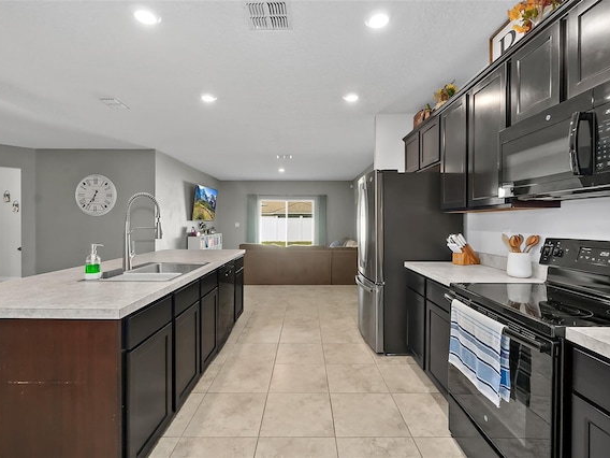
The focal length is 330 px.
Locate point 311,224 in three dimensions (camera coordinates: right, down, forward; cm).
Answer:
(22, -15, 1002)

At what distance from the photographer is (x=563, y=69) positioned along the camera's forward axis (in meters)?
1.48

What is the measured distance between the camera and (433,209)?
9.90 ft

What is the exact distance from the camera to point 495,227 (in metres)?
2.61

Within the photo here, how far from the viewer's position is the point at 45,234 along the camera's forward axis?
19.2 feet

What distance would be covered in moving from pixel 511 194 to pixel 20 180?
23.8 feet

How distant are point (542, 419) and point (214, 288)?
241 cm

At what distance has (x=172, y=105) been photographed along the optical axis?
364cm

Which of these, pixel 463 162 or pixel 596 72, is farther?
pixel 463 162

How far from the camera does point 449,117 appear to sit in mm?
2675

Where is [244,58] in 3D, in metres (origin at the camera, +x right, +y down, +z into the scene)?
(-0.47, -1.34, 2.57)

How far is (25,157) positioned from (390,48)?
6.39 metres

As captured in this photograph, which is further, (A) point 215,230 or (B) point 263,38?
(A) point 215,230

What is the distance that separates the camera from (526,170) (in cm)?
166

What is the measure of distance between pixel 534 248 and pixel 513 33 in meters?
1.36

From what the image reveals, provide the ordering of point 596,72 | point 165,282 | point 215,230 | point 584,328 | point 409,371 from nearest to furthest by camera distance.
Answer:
point 584,328 → point 596,72 → point 165,282 → point 409,371 → point 215,230

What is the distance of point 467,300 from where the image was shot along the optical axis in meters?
1.65

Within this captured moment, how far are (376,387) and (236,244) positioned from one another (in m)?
7.95

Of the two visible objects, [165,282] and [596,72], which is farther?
[165,282]

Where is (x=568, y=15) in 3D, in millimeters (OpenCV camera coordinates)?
(1188, -961, 1445)

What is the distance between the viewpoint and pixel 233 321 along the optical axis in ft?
12.5

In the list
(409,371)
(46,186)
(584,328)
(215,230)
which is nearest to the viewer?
(584,328)

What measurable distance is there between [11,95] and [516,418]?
488 cm
